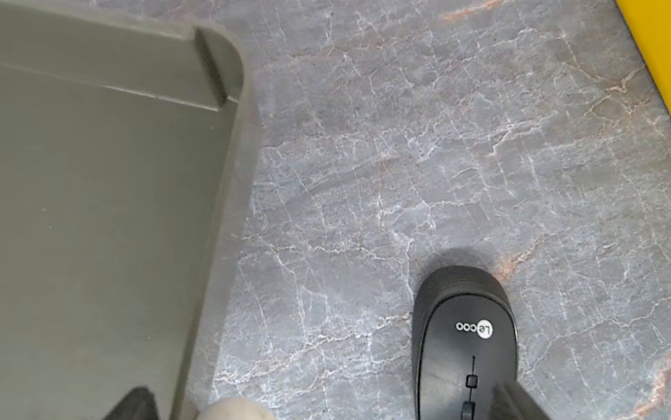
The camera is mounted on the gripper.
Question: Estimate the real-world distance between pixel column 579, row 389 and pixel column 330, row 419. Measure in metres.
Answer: 0.153

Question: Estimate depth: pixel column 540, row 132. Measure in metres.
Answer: 0.321

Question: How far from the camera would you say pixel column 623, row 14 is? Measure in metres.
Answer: 0.332

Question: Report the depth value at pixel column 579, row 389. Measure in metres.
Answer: 0.303

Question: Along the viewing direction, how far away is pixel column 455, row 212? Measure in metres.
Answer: 0.310

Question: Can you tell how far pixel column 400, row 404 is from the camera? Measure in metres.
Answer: 0.293

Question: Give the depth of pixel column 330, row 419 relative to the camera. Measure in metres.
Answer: 0.289

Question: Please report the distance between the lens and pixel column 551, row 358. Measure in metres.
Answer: 0.304

